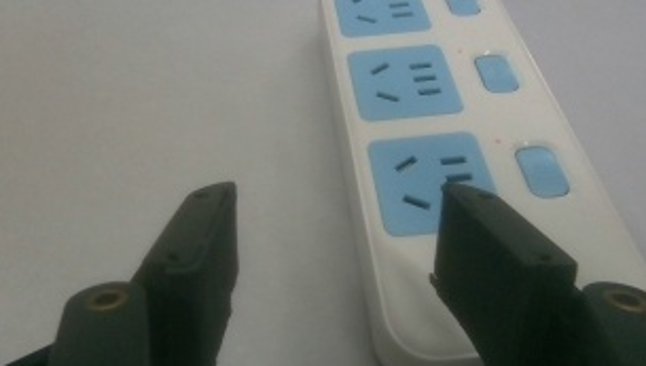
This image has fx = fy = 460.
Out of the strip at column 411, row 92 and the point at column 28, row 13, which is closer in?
the strip at column 411, row 92
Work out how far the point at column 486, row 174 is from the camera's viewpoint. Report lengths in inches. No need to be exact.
5 in
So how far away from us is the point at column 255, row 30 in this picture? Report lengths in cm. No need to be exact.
22 cm
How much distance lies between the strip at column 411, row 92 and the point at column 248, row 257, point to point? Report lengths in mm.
79 mm
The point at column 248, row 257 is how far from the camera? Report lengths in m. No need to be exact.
0.16 m
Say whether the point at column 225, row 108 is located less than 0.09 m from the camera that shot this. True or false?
false
